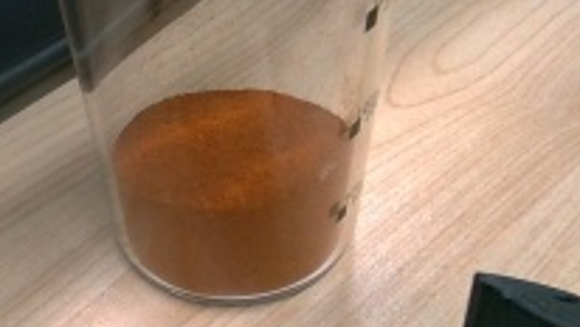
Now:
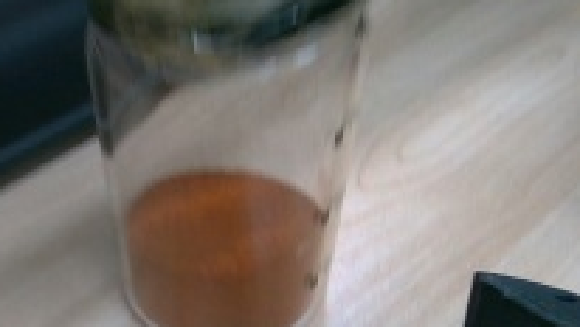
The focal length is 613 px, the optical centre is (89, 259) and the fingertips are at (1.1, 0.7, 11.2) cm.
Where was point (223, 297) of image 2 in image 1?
[233, 238]
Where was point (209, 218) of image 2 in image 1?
[212, 145]
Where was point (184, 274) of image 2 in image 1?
[186, 215]
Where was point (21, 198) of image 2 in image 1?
[0, 141]
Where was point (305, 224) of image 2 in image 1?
[328, 143]
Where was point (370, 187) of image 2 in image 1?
[403, 103]
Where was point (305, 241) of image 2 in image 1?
[329, 164]
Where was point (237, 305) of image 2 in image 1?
[250, 247]
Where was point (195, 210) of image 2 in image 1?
[195, 137]
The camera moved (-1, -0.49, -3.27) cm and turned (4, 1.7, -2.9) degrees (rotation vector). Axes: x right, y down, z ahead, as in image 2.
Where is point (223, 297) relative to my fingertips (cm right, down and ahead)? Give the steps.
Match in image 1: (233, 238)
Lens distortion: small
Without the rotation = (233, 238) rotated by (-4, -1.7, 2.9) degrees = (214, 288)
Disparity in x = 214 − 223 = -9 px, too small to triangulate
Estimated depth ≈ 20.0 cm
Right of the camera = (x − centre x) × depth / focal length = (223 − 89) × 20.0 / 613 = 4.4 cm
Down from the camera = (y − centre y) × depth / focal length = (297 − 259) × 20.0 / 613 = 1.2 cm
From the fingertips = (right, down, depth) − fingertips = (4.4, 1.2, 20.0) − (1.1, 0.7, 11.2) = (3.3, 0.5, 8.8) cm
Between the fingers? no
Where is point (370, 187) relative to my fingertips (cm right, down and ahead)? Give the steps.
Match in image 1: (403, 103)
Lens distortion: small
Without the rotation = (403, 103) rotated by (-4, -1.7, 2.9) degrees = (382, 165)
Disparity in y = 165 − 187 = -22 px
Pixels from centre = 165 − 259 = -94 px
Depth = (focal length × move down − pixels from centre × move ahead) / disparity = (613 × (-0.49) − (-94) × (-3.27)) / (-22) = (-300.37 − 307.38) / (-22) = -607.75 / (-22) = 27.6 cm
Right of the camera = (x − centre x) × depth / focal length = (370 − 89) × 27.6 / 613 = 12.7 cm
Down from the camera = (y − centre y) × depth / focal length = (187 − 259) × 27.6 / 613 = -3.2 cm
From the fingertips = (right, down, depth) − fingertips = (12.7, -3.2, 27.6) − (1.1, 0.7, 11.2) = (11.6, -3.9, 16.4) cm
Between the fingers? no
